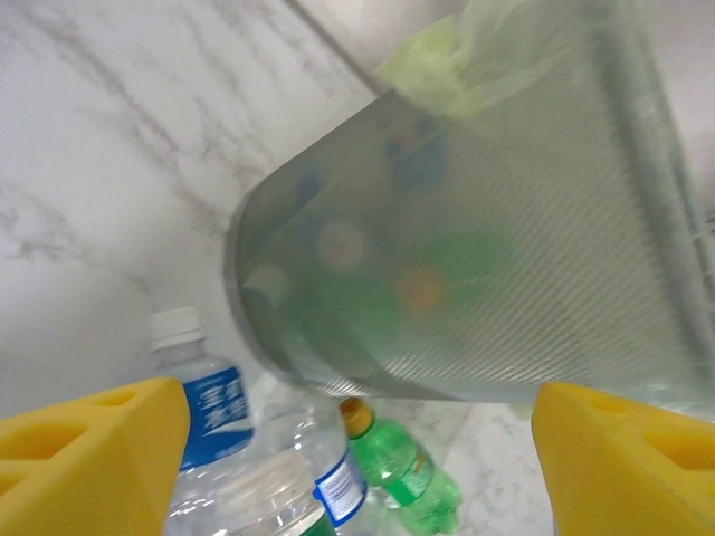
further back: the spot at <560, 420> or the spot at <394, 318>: The spot at <394, 318>.
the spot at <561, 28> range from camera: 15.3 cm.
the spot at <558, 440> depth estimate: 8.4 cm.
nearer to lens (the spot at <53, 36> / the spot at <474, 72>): The spot at <474, 72>.
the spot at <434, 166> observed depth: 20.5 cm.
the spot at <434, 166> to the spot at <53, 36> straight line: 26.9 cm.
